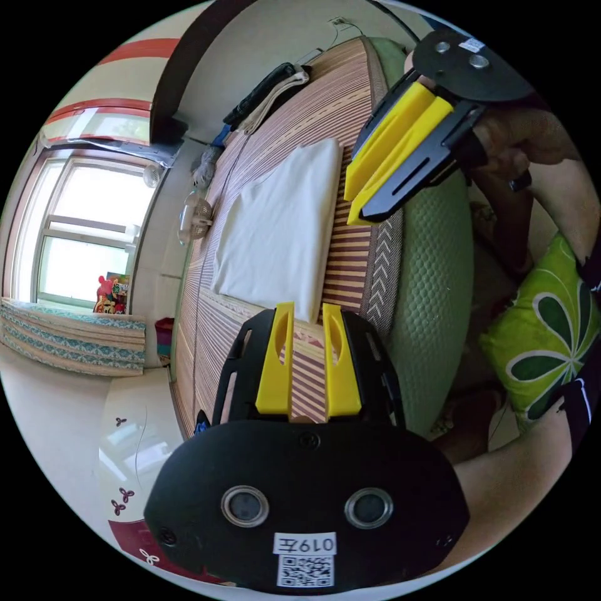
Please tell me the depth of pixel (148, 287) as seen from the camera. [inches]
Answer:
50.1 inches
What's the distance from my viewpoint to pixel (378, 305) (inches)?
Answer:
6.8 inches
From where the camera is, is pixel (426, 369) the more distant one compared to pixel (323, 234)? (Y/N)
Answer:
N
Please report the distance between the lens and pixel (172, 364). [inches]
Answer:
51.7 inches
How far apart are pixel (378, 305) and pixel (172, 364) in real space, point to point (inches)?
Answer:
71.7 inches
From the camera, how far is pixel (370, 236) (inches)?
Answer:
7.1 inches
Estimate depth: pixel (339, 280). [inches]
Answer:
8.1 inches
